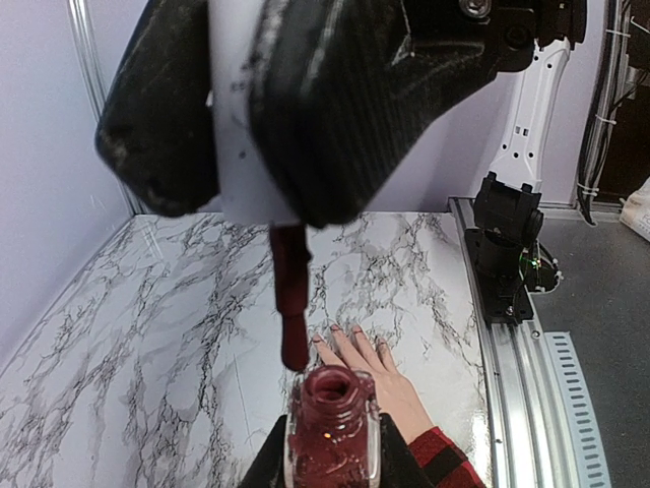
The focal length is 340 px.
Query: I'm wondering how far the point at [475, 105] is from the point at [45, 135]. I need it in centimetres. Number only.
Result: 81.1
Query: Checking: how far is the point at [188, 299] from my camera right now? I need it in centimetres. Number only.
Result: 48.2
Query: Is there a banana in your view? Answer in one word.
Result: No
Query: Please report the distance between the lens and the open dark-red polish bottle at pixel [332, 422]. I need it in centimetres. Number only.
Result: 7.4
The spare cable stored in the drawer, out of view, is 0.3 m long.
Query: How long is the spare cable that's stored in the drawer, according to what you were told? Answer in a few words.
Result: 0.3 m
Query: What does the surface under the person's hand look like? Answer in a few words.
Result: White marble with dark veins
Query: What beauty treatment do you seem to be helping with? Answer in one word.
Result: Manicure
